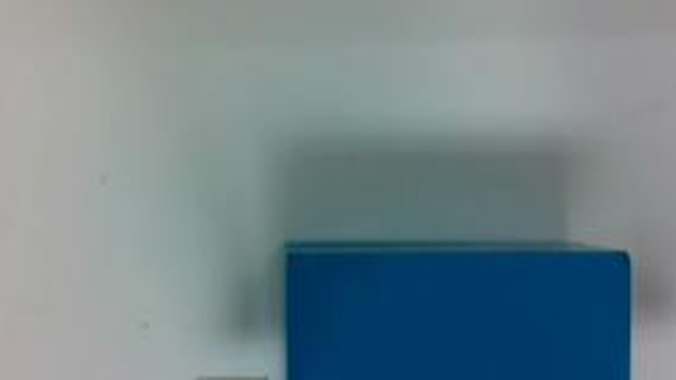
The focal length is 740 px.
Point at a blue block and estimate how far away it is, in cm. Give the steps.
Pixel: (460, 371)
Edges: (289, 370), (629, 370)
Size in the image = 629 − 289 = 340 px
Real size ≈ 6.1 cm
Depth = focal length × real size / size in the image = 740 × 6.1 / 340 = 13.3 cm
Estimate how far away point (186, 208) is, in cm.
16.6
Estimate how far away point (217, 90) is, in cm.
16.7
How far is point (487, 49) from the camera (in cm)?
17.1
